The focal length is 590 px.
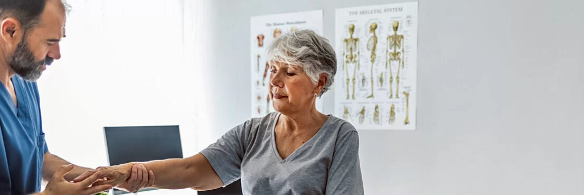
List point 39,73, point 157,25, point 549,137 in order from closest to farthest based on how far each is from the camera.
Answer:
1. point 39,73
2. point 549,137
3. point 157,25

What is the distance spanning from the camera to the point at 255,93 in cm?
377

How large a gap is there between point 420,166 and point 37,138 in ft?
7.06

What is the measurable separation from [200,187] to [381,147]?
1.69 metres

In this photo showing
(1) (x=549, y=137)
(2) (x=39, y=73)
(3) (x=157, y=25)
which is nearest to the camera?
(2) (x=39, y=73)

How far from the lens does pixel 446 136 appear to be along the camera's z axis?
321cm

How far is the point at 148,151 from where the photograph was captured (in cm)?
305

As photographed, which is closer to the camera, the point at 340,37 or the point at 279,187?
the point at 279,187

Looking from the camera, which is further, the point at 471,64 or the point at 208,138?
the point at 208,138

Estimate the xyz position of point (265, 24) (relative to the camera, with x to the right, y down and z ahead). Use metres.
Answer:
(-0.17, -0.46, 3.73)

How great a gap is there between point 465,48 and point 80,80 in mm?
2056

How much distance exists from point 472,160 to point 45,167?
2190mm

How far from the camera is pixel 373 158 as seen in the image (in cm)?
341

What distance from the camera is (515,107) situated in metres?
3.06

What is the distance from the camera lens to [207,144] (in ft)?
12.9

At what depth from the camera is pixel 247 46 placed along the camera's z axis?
12.4 feet

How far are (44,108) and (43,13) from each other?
153 cm

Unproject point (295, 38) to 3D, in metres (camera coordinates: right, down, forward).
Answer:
(0.01, -0.18, 1.76)

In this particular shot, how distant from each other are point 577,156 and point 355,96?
1178 millimetres

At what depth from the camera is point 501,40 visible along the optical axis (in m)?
3.08

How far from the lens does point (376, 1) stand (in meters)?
3.38

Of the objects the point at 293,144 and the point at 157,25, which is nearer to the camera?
the point at 293,144

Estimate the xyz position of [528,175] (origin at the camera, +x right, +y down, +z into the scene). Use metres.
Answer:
(1.20, 0.39, 3.05)
